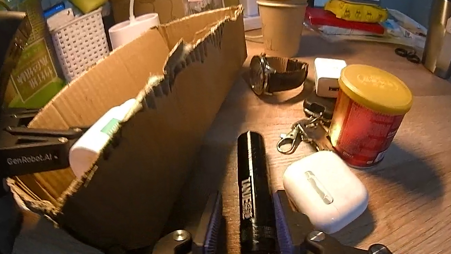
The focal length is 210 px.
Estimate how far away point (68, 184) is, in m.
0.131
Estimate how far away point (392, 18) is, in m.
0.408
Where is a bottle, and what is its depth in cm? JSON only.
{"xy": [92, 142], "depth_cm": 10.0}
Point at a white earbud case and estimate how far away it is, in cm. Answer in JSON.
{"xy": [325, 190], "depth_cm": 11.1}
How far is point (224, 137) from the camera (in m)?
0.175
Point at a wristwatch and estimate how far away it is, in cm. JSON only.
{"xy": [277, 77], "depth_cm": 19.4}
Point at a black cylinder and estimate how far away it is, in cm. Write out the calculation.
Location: (252, 163)
Edge pixels: (239, 195), (271, 193)
Span in pixels = √((271 − 239)² + (195 − 193)²) = 32 px
Actual span ≈ 1.8 cm
Distance = focal length × actual span ÷ span in pixels = 210 × 1.8 ÷ 32 = 11.8 cm
